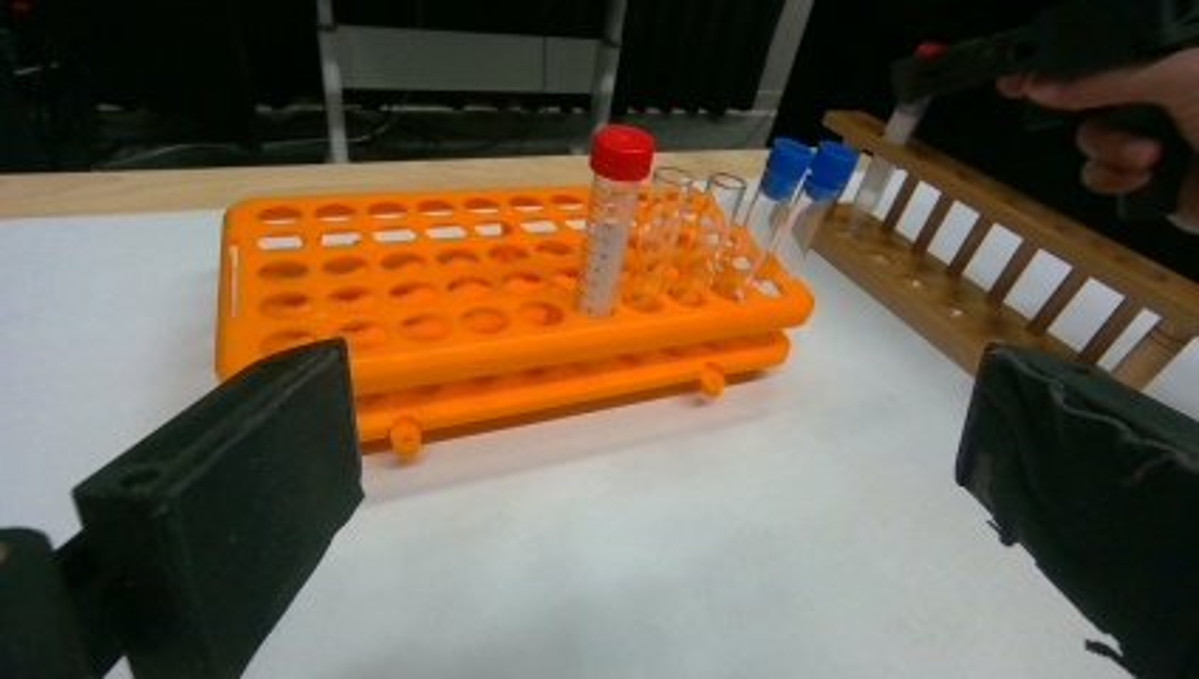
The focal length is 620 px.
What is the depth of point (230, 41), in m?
1.33
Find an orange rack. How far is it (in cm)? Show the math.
Pixel: (431, 275)
Opposite edges: (218, 332), (808, 312)
Size in the image = sqrt((808 - 218)^2 + (332 - 312)^2) = 590 px
Real size: about 23.7 cm
Depth = focal length * real size / size in the image = 620 * 23.7 / 590 = 24.9 cm
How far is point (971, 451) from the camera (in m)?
0.08
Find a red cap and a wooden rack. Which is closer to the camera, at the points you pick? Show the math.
Red cap: pixel (623, 145), depth: about 20.1 cm
Wooden rack: pixel (960, 312), depth: about 36.8 cm
Compare the depths: 20.1 < 36.8
Closer to the camera: red cap
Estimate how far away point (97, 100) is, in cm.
163.4
